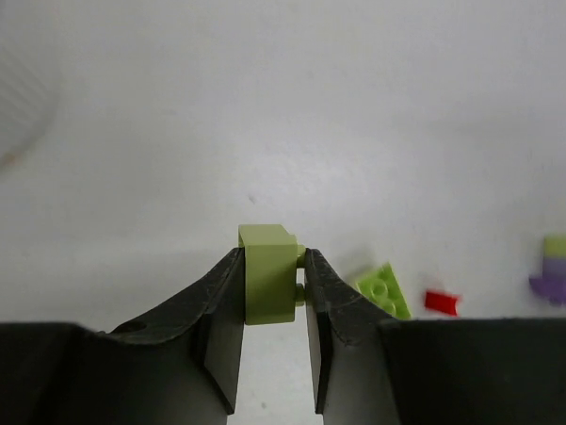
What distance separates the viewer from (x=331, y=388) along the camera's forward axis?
5.5 centimetres

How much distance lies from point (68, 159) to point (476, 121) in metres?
0.320

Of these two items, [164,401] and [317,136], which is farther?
[317,136]

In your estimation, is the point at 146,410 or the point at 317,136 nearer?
the point at 146,410

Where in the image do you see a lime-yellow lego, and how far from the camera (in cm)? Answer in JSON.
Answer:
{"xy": [268, 270], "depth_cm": 13.6}

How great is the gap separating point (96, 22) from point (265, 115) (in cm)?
12.5

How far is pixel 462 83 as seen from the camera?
31.6 cm

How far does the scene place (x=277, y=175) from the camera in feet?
0.886

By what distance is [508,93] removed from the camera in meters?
0.328

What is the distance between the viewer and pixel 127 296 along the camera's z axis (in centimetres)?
24.1

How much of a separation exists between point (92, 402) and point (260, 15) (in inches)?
11.24

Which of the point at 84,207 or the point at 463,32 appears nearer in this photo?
the point at 84,207

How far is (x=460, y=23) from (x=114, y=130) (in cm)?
29.8

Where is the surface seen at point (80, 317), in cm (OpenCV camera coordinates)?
(-12.9, 6.6, 23.3)

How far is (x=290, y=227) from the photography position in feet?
0.889

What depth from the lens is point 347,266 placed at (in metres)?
0.281

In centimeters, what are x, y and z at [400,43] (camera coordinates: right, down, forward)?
(9.7, -13.9, 30.2)

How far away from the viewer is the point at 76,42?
240 millimetres
